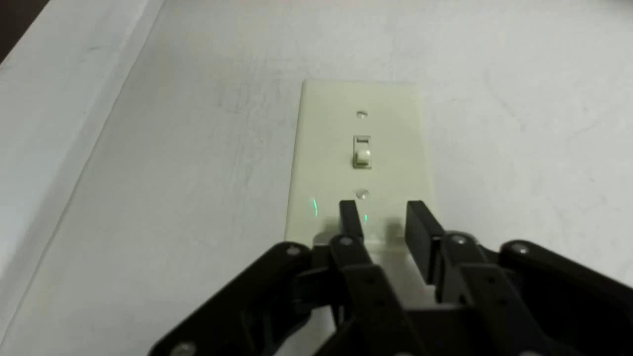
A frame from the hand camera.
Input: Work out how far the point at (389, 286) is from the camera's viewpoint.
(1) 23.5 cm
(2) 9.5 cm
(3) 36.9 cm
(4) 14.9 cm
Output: (2)
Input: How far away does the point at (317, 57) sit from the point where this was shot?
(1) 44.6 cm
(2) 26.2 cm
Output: (2)
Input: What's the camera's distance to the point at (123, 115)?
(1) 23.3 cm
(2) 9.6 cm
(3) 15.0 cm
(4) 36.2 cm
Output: (1)
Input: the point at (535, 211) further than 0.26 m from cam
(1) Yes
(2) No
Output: (2)
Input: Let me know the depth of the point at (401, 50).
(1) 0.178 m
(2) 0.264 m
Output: (2)
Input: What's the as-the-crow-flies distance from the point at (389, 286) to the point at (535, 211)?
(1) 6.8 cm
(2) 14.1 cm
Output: (2)
